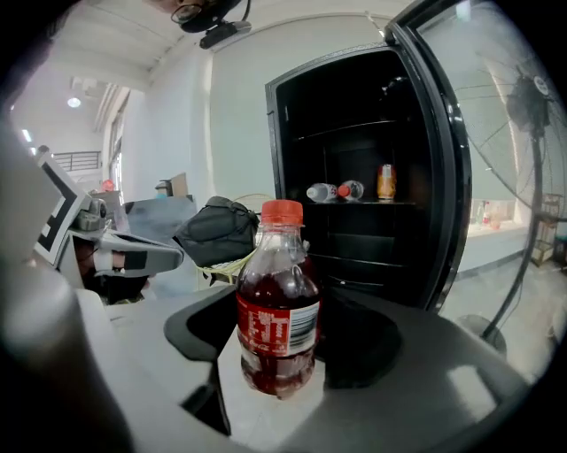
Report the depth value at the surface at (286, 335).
0.061 m
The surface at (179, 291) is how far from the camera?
0.822 m
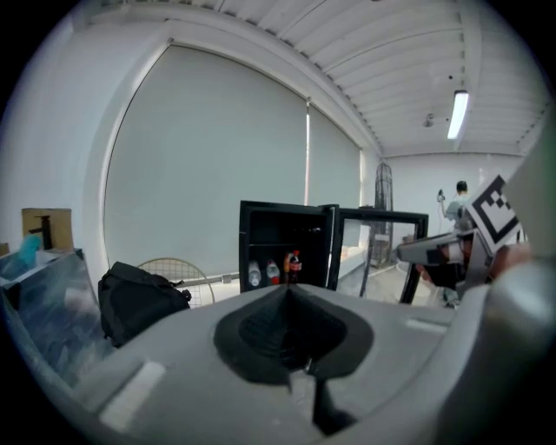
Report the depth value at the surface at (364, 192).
2.459 m
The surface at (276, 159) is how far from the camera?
1.264 m
